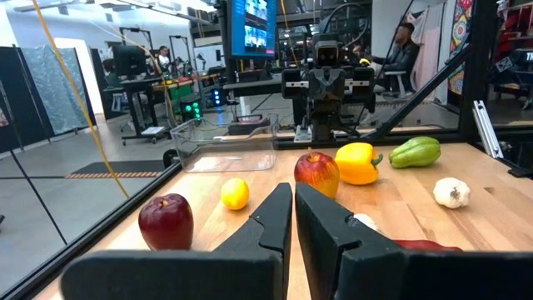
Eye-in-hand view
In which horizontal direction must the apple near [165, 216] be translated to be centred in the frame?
right
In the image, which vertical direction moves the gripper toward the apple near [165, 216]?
down
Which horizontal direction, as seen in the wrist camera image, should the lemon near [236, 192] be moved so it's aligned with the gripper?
right
